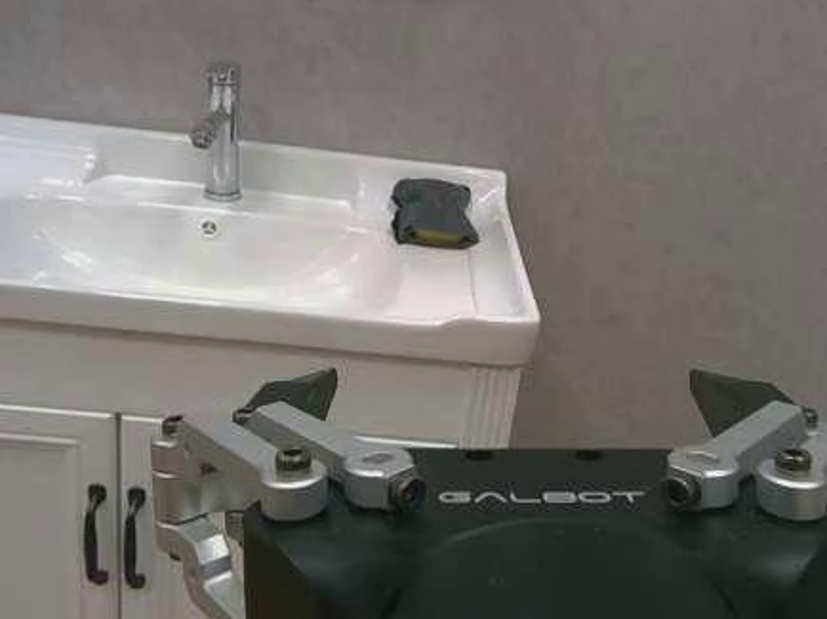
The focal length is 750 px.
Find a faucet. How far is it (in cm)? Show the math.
Position in the image: (214, 132)
Opposite edges: (214, 63), (216, 199)
Span in pixels = √((216 − 214)² + (199 − 63)²) = 136 px
Actual span ≈ 18.4 cm
Distance from the camera = focal length × actual span ÷ span in pixels = 750 × 18.4 ÷ 136 = 101.5 cm
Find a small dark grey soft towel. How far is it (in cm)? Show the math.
Position in the image: (431, 218)
Opposite edges: (397, 214), (465, 214)
Span in pixels = 465 − 397 = 68 px
Actual span ≈ 8.7 cm
Distance from the camera = focal length × actual span ÷ span in pixels = 750 × 8.7 ÷ 68 = 96.0 cm
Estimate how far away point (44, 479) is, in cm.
68.8
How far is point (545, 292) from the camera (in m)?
1.132
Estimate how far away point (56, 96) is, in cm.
101.8
